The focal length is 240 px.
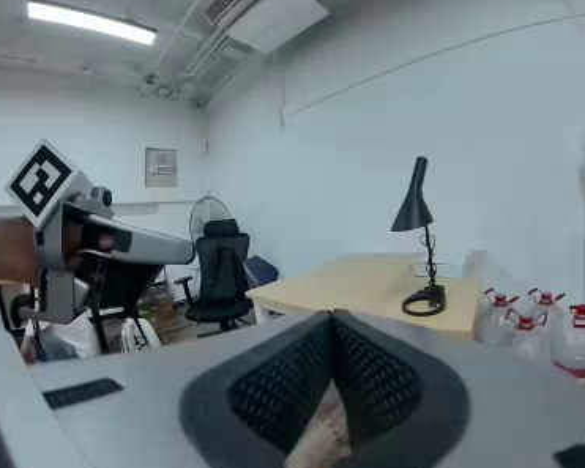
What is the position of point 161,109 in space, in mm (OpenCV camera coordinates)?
(-1925, -1683, 2995)

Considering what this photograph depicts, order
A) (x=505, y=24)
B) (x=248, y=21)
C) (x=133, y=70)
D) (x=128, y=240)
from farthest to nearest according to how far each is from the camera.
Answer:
(x=133, y=70) > (x=248, y=21) > (x=505, y=24) > (x=128, y=240)

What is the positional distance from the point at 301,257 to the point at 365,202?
0.856 meters

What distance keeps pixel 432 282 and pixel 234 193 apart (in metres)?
2.655

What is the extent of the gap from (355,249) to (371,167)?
667 mm

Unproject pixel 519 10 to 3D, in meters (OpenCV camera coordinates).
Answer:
(1.404, -1.417, 0.678)

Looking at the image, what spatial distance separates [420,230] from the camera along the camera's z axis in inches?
58.55

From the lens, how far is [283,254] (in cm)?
248.8

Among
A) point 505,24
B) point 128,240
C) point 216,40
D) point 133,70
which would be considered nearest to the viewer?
point 128,240

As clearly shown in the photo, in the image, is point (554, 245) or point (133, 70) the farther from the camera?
point (133, 70)

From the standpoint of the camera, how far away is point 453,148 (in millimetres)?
1242

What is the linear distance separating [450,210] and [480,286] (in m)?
0.746

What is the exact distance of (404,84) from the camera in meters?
1.386

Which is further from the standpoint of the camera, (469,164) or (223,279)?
(223,279)

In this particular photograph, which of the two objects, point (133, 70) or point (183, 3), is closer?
point (183, 3)

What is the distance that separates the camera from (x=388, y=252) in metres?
1.669

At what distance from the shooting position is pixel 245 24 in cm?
167.9

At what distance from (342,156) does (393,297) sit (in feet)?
4.351

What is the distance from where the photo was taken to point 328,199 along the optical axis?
2.001 m

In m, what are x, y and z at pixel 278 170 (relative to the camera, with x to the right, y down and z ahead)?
(-0.156, -0.640, 2.402)

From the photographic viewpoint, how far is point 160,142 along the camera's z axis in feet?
10.004

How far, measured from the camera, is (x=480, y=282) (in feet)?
2.520

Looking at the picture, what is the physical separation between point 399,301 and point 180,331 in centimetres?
245.1
